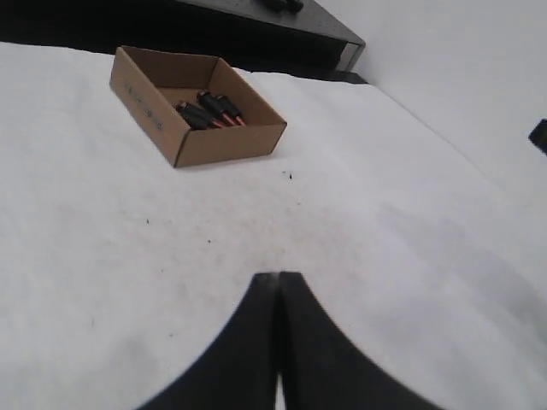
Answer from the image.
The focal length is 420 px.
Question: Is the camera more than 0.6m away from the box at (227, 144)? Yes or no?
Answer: No.

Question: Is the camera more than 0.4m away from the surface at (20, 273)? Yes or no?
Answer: No.

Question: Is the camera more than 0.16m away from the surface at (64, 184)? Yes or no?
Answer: Yes.

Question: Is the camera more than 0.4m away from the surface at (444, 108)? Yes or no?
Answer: Yes.

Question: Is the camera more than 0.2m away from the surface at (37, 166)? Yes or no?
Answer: Yes.

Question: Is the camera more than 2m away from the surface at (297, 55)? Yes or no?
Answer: No.

